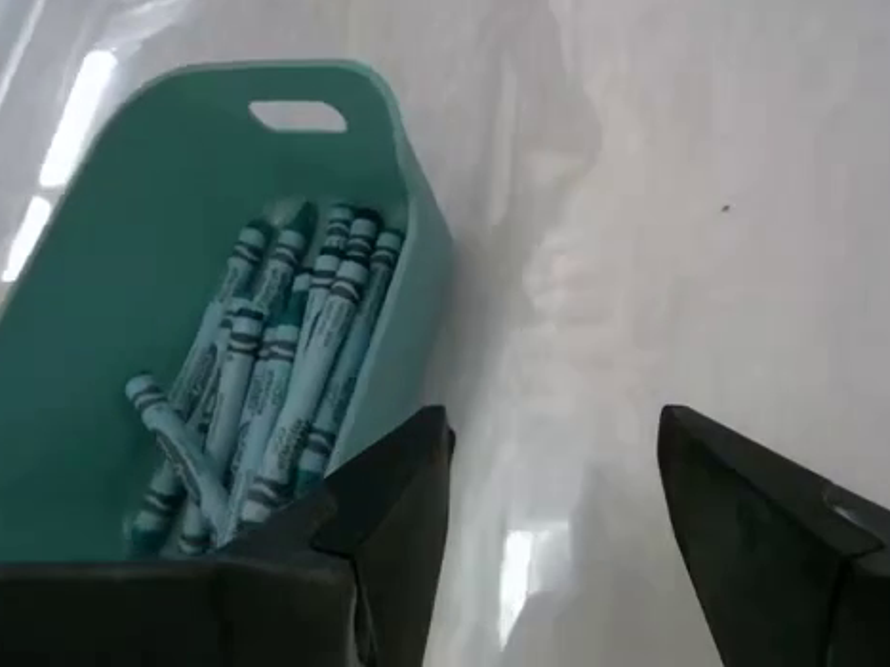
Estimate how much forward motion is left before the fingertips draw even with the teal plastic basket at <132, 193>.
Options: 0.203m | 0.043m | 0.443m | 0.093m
0.093m
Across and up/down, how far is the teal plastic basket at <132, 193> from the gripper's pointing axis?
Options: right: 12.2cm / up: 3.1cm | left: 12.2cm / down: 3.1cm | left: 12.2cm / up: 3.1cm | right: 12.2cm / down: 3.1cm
left: 12.2cm / up: 3.1cm
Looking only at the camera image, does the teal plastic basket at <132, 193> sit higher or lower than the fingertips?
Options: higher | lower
higher
